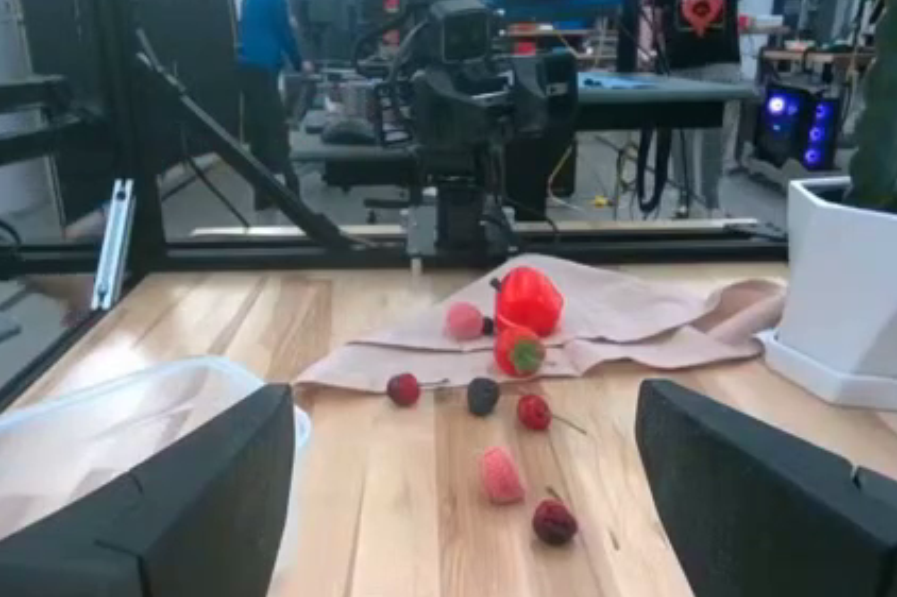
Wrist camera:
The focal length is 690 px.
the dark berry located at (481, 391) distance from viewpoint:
493 mm.
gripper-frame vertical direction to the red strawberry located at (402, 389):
Down.
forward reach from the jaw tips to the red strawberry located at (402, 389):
349 mm.
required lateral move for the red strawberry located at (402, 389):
Left.
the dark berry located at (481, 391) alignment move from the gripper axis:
46 mm to the right, 187 mm down.
